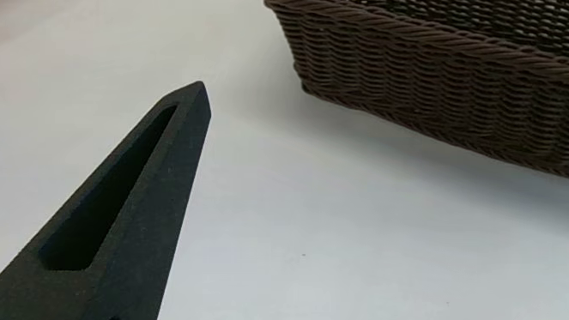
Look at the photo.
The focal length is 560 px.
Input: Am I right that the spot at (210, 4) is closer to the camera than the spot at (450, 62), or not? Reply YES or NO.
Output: NO.
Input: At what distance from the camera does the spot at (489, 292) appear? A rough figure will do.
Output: The spot at (489, 292) lies at roughly 13 in from the camera.
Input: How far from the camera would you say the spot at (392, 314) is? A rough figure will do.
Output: In this image, the depth of the spot at (392, 314) is roughly 13 in.
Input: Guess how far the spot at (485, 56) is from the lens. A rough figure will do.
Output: The distance from the camera to the spot at (485, 56) is 13 in.
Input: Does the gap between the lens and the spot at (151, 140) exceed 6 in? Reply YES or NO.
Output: NO.
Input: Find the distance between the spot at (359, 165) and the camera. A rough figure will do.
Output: The spot at (359, 165) appears at a camera distance of 16 in.
